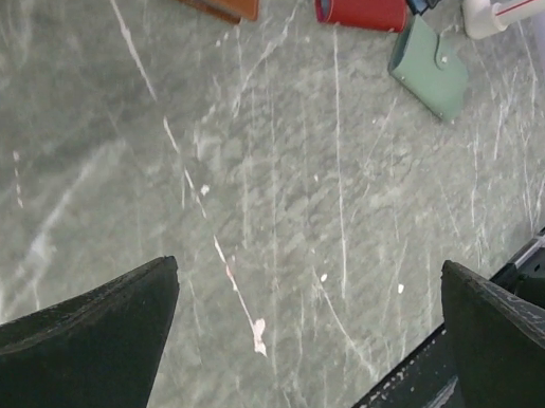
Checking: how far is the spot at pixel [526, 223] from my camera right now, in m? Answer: Somewhere near 0.625 meters.
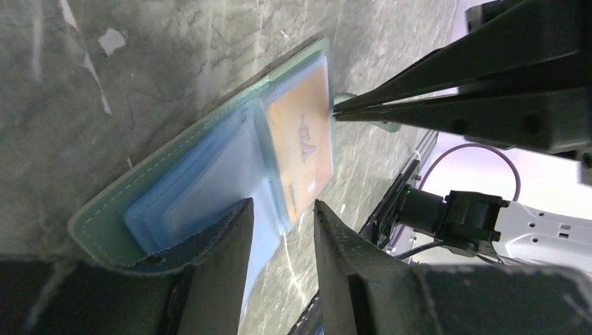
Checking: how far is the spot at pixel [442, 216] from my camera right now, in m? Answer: Somewhere near 0.440 meters.
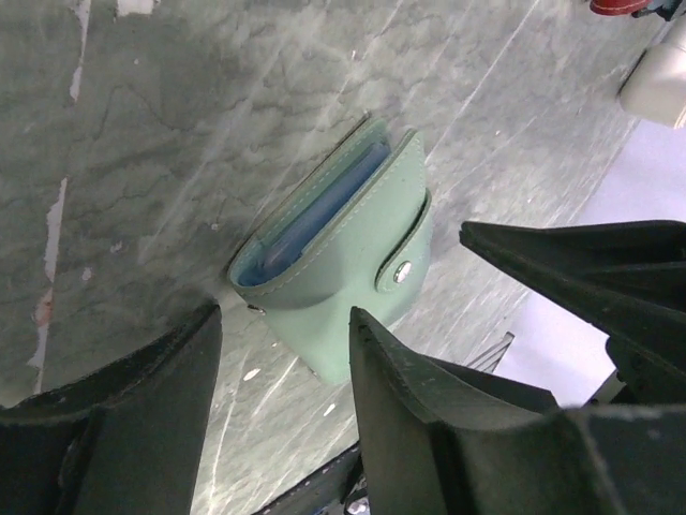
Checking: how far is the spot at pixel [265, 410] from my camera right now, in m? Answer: Somewhere near 0.216 meters.
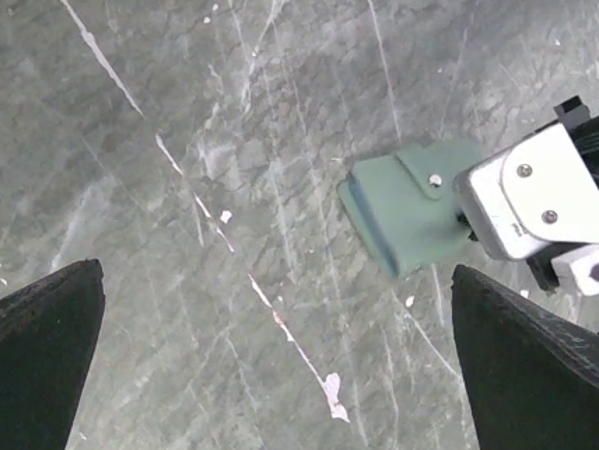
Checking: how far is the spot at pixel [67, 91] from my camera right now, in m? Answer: Somewhere near 0.331 meters.
